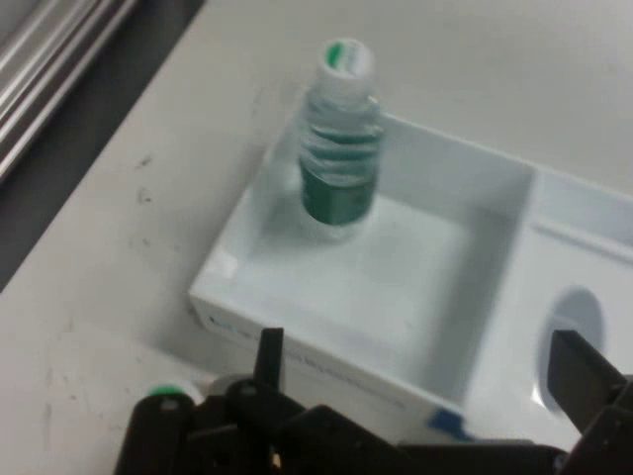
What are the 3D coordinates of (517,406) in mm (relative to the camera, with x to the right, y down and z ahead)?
(118, 100, 355)

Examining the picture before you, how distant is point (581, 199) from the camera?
458 millimetres

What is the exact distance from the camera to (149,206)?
19.67 inches

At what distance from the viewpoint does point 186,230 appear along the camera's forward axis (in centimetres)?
49.0

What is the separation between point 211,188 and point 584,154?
1.059 ft

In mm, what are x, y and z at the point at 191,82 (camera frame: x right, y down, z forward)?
(-117, -144, 559)

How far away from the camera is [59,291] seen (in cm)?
46.6

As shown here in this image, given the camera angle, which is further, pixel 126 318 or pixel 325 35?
pixel 325 35

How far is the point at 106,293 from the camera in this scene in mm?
465

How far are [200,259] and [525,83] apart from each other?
13.29 inches

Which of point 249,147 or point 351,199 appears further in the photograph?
point 249,147

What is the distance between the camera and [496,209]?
0.492 m

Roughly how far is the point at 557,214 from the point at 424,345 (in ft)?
0.493

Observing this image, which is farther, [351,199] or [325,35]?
[325,35]

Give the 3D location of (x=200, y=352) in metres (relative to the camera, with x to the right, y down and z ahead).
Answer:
(-0.087, 0.086, 0.445)

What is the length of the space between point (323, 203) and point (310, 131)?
0.064m

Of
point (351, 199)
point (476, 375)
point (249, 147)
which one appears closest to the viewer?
point (476, 375)

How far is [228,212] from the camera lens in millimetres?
497

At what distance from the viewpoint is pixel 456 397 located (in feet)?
1.402

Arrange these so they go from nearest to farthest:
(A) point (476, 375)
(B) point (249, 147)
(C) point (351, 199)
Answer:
(A) point (476, 375), (C) point (351, 199), (B) point (249, 147)

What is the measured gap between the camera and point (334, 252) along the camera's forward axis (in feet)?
1.575

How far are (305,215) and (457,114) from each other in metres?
0.179

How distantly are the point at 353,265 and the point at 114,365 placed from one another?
0.638 ft
